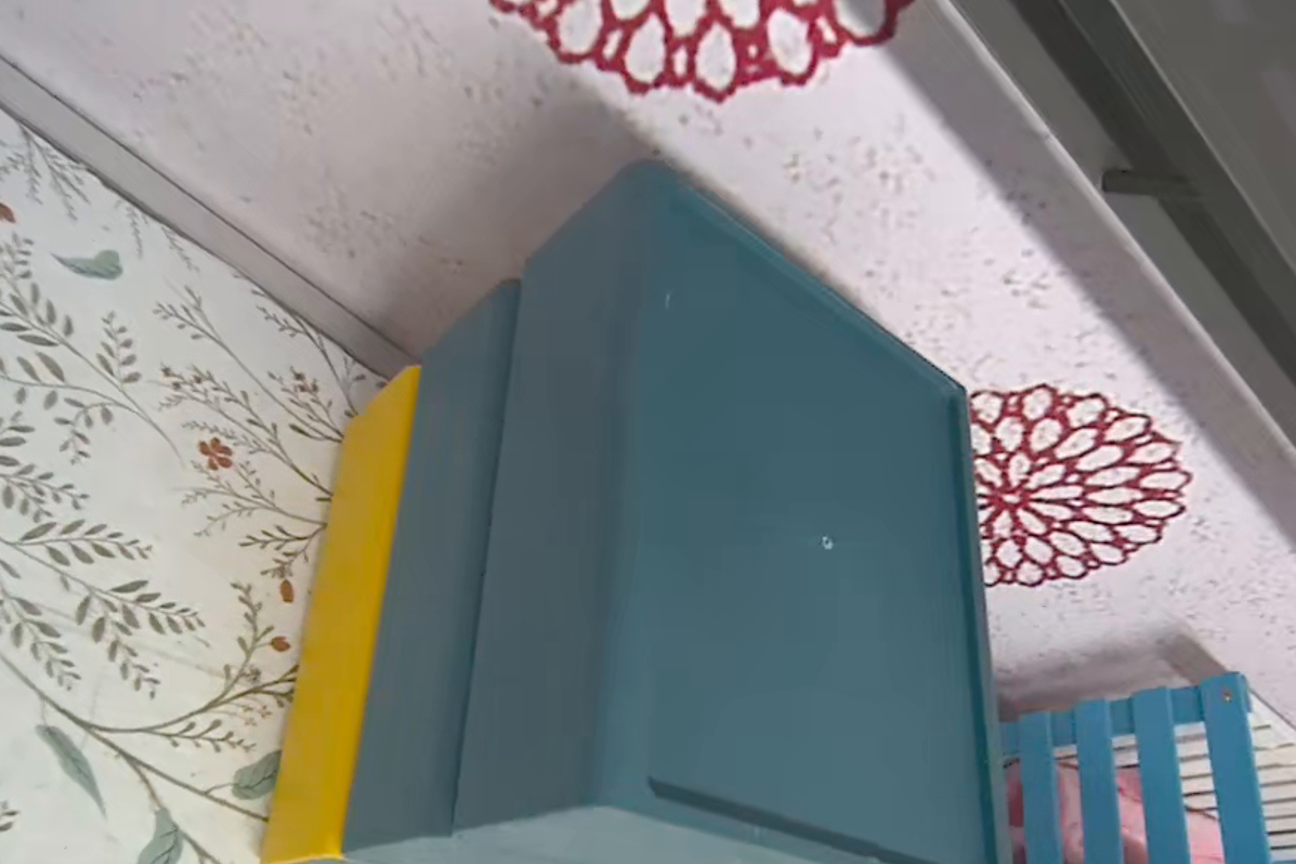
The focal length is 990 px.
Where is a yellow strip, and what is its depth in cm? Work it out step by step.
Position in the image: (379, 437)
Edge pixels: (299, 862), (382, 391)
Span in the image = sqrt((382 - 299)**2 + (862 - 391)**2) = 478 px
True span ~ 19.5 cm
Distance from the camera = focal length * true span / span in the image = 990 * 19.5 / 478 = 40.4 cm
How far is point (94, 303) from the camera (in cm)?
42.8
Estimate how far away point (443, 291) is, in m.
0.51
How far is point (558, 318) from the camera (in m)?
0.35
